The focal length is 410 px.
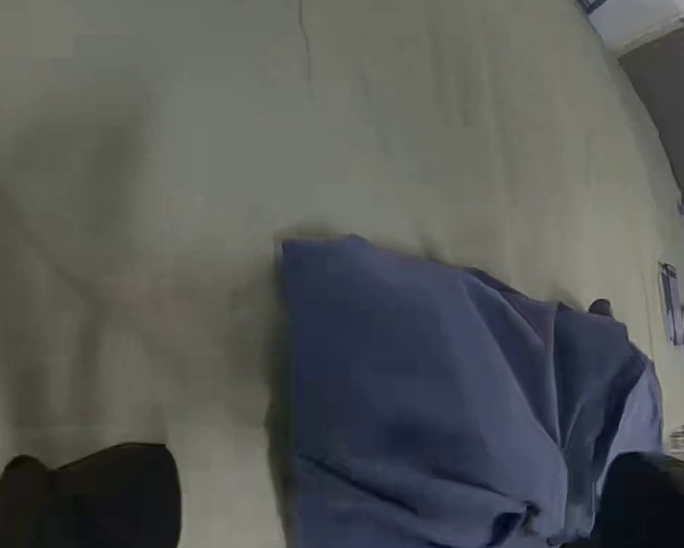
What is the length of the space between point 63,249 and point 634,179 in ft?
2.584

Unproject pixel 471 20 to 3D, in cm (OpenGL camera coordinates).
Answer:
(11.0, 22.9, -30.7)

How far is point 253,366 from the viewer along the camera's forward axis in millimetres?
134

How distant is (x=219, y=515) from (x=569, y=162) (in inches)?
16.48

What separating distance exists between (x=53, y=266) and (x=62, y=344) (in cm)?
2.3

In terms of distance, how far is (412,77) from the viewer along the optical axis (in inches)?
8.87

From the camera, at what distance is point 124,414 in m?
0.106

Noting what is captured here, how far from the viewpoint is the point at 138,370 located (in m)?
0.112

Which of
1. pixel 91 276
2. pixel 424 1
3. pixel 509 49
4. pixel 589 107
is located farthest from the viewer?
pixel 589 107

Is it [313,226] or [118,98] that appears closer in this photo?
[118,98]

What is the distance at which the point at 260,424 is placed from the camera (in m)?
0.131

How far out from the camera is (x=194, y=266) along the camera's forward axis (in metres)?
0.129

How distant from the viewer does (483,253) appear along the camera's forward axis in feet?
0.741

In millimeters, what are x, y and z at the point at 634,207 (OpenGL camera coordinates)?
(466, 107, -532)

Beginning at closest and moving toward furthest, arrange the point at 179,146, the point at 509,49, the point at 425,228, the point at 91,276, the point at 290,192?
the point at 91,276
the point at 179,146
the point at 290,192
the point at 425,228
the point at 509,49

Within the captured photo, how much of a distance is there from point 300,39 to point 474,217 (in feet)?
0.455

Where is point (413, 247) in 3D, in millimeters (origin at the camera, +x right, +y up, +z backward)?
(34, 13, -191)

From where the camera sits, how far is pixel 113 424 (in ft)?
0.340

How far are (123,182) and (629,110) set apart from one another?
3.476ft

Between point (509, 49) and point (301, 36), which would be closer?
point (301, 36)

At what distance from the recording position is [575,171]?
1.220 ft

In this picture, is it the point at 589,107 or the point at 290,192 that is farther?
the point at 589,107

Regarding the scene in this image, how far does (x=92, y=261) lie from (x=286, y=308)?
0.223 feet
